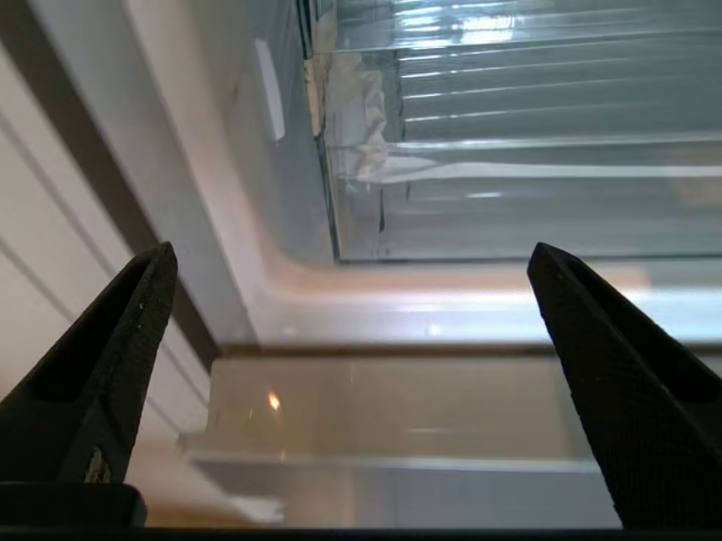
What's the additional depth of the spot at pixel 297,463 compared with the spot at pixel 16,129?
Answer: About 7.2 centimetres
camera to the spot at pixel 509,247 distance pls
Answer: About 28.7 centimetres
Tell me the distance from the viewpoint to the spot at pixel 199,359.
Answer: About 30.1 centimetres
